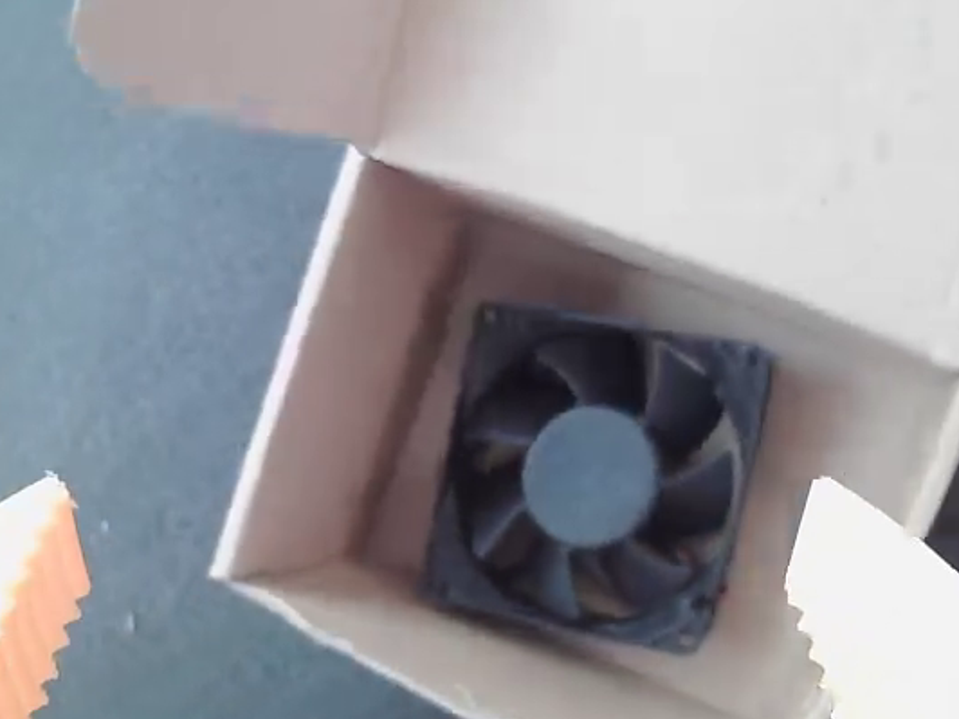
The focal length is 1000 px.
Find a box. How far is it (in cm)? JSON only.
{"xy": [314, 426], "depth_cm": 29.4}
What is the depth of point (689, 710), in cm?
29.2
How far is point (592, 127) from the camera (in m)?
0.234
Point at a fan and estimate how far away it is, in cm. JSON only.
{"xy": [592, 482], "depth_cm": 26.6}
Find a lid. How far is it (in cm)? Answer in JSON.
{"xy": [703, 100], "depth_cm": 22.0}
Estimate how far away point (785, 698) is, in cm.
29.0
